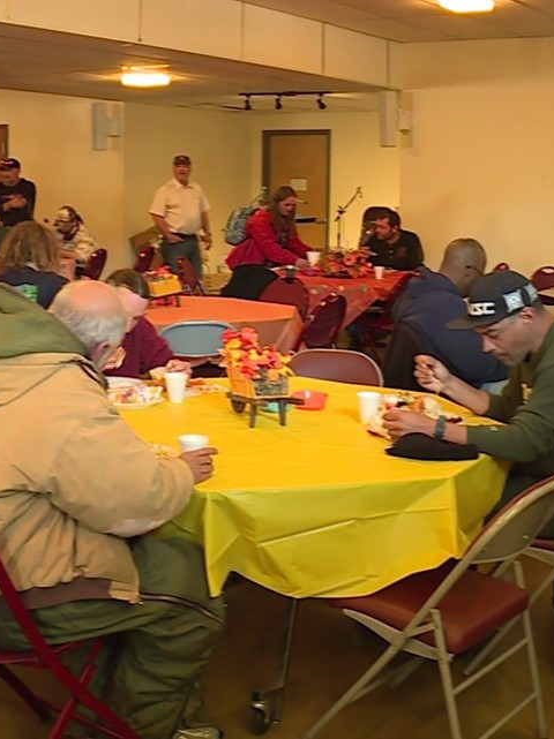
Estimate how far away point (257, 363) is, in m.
3.596
